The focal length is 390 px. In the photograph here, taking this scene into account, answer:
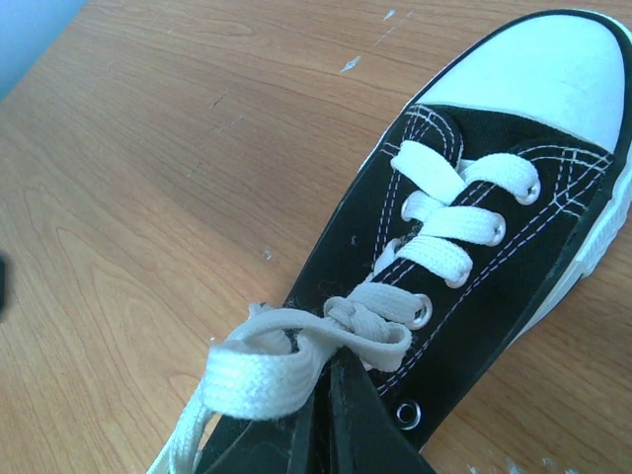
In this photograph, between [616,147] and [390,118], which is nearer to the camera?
[616,147]

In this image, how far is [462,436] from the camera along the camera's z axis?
0.427ft

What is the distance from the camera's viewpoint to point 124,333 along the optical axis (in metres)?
0.22

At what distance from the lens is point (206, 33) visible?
1.020ft

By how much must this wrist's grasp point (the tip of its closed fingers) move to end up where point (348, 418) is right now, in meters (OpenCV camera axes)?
(0.004, -0.004, -0.033)

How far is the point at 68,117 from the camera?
35.9 centimetres

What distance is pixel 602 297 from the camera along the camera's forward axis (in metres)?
0.13

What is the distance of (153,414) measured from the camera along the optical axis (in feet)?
0.61

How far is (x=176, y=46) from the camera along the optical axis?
1.062 feet

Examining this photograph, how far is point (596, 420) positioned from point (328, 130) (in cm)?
16.8

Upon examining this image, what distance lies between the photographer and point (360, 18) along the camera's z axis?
23.8cm

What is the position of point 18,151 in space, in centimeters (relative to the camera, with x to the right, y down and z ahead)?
(-29.4, -8.4, 37.7)

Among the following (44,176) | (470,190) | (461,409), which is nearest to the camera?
(470,190)

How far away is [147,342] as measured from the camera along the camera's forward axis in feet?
0.68

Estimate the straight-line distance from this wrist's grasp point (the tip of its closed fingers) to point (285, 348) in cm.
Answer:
2.0

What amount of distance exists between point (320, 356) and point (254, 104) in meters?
0.21

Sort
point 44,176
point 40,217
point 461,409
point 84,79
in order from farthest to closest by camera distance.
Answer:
point 84,79 > point 44,176 > point 40,217 > point 461,409

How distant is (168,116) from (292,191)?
14.2cm

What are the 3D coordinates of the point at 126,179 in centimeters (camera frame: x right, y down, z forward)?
(-13.6, -4.1, 27.6)

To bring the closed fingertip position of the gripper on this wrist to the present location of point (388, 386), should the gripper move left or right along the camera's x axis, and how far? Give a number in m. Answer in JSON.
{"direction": "right", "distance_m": 0.019}

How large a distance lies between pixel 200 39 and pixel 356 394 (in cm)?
32.2

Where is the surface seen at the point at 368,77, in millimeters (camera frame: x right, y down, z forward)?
(29, -88, 215)

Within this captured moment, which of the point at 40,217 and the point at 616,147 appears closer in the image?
the point at 616,147

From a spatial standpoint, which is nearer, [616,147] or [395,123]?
[616,147]

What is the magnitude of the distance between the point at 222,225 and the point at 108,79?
0.24 m

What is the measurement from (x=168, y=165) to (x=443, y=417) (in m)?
0.23

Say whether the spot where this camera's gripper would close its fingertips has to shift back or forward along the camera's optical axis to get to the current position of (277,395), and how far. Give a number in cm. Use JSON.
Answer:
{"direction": "back", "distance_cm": 2.9}
